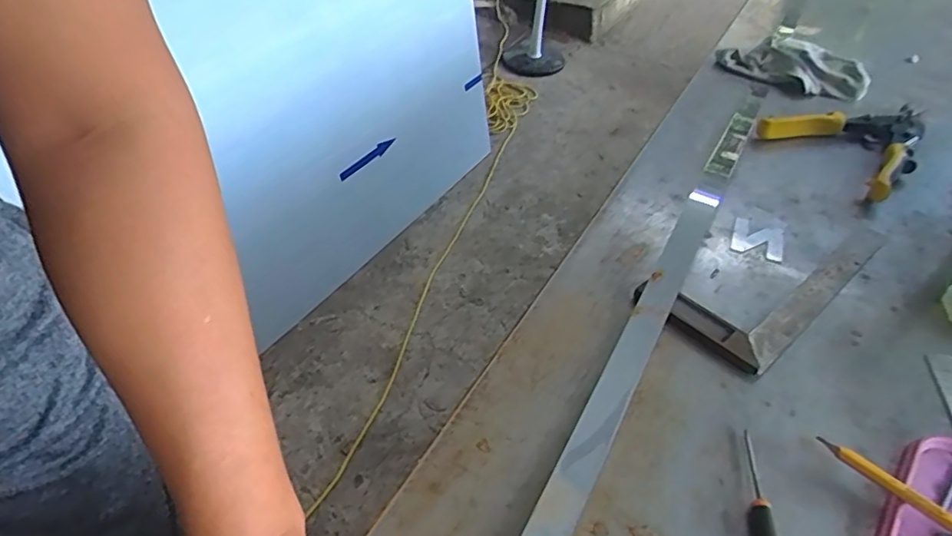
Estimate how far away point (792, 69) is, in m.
0.772
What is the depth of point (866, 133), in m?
0.648
